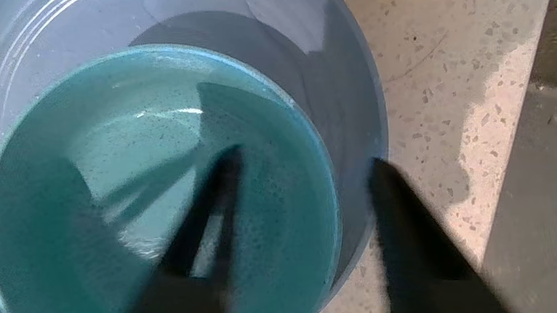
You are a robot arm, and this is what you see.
depth to pixel (x=335, y=45)	186 mm.
distant one of pixel (x=544, y=251), pixel (x=364, y=240)	Pixel (x=544, y=251).
d(pixel (x=364, y=240), pixel (x=335, y=45))	89 mm.
camera depth of pixel (x=58, y=11)	183 mm.
camera depth of pixel (x=375, y=53)	195 mm.
